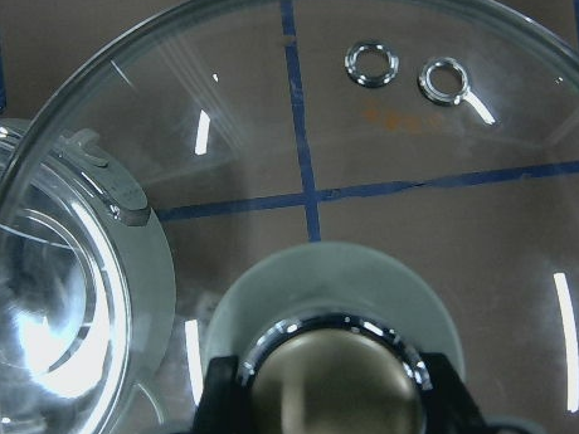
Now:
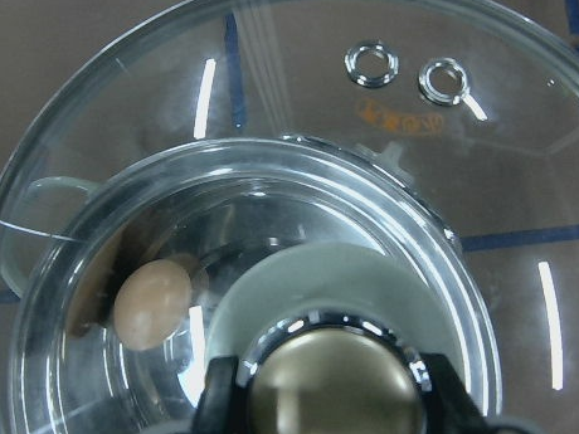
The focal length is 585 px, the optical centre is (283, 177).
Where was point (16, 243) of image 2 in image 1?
out of view
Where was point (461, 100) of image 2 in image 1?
moved
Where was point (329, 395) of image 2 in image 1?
moved
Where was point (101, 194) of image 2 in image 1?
out of view
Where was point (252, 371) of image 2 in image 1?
moved
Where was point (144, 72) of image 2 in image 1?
out of view
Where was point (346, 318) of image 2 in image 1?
moved
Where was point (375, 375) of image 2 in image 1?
moved
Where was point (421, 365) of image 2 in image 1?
moved
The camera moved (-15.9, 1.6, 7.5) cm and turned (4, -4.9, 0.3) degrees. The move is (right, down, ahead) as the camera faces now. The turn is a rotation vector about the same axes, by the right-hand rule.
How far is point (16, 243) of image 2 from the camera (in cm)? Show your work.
Match in image 1: out of view, so can't triangulate
Depth ~ 20.3 cm
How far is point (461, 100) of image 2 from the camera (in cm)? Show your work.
Match in image 1: it moved, so can't triangulate
Depth ~ 24.7 cm
